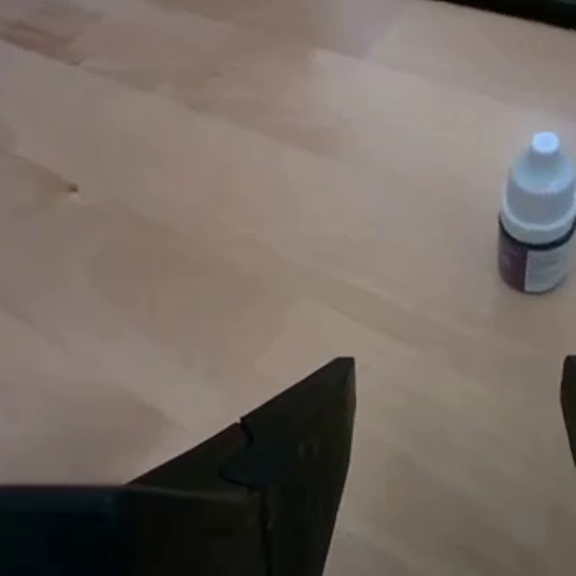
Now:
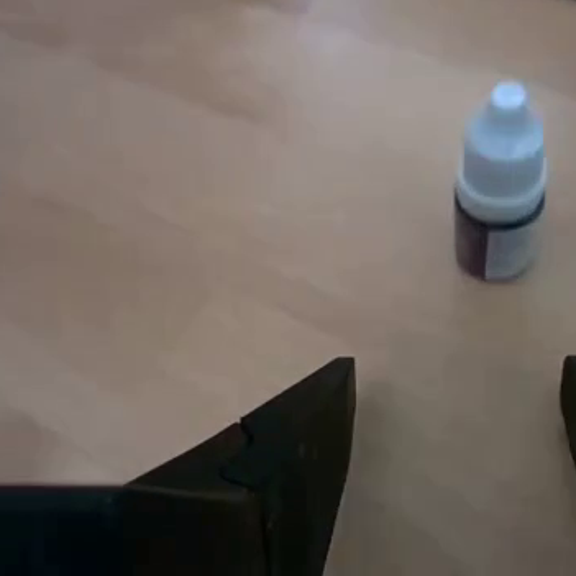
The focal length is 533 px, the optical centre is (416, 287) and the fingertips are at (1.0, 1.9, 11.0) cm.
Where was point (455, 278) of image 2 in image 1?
[497, 289]
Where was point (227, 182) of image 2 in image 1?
[301, 207]
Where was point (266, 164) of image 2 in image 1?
[333, 191]
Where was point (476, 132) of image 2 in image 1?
[517, 170]
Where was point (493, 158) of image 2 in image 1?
[531, 192]
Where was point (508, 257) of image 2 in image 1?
[545, 273]
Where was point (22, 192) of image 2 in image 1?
[132, 216]
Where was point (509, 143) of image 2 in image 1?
[545, 180]
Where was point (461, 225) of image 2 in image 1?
[504, 244]
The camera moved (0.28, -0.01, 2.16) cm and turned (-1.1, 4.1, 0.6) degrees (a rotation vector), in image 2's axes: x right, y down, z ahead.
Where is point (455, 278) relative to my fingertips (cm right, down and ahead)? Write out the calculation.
Same point in image 1: (497, 289)
Lens distortion: small
Corrected for the turn = (497, 289) rotated by (1.1, -4.1, -0.6) degrees = (458, 278)
Disparity in x = 458 - 455 = 3 px, too small to triangulate
Depth by eye ≈ 13.0 cm
Right of the camera = (x - centre x) · depth / focal length = (455 - 416) · 13.0 / 533 = 1.0 cm
Down from the camera = (y - centre y) · depth / focal length = (278 - 287) · 13.0 / 533 = -0.2 cm
From the fingertips = (right, down, depth) - fingertips = (1.0, -0.2, 13.0) - (1.0, 1.9, 11.0) = (0.0, -2.1, 2.0) cm
Would closing now pinch that exact spot? no
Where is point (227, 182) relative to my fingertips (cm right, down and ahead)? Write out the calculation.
Same point in image 1: (301, 207)
Lens distortion: small
Corrected for the turn = (301, 207) rotated by (1.1, -4.1, -0.6) degrees = (259, 196)
Disparity in x = 259 - 227 = 32 px
Pixels from centre = 259 - 416 = -157 px
Depth = (focal length · move right - pixels from centre · move ahead) / disparity = (533 · 0.28 - (-157) · 2.16) / 32 = (149.24 - (-339.12)) / 32 = 488.36 / 32 = 15.3 cm
Right of the camera = (x - centre x) · depth / focal length = (227 - 416) · 15.3 / 533 = -5.4 cm
Down from the camera = (y - centre y) · depth / focal length = (182 - 287) · 15.3 / 533 = -3.0 cm
From the fingertips = (right, down, depth) - fingertips = (-5.4, -3.0, 15.3) - (1.0, 1.9, 11.0) = (-6.4, -4.9, 4.3) cm
Would closing now pinch that exact spot? no
